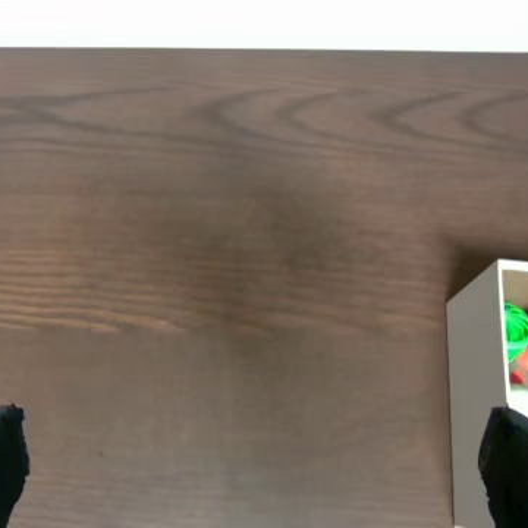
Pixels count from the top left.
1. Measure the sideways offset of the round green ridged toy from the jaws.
right 218 mm
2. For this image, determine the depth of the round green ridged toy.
379 mm
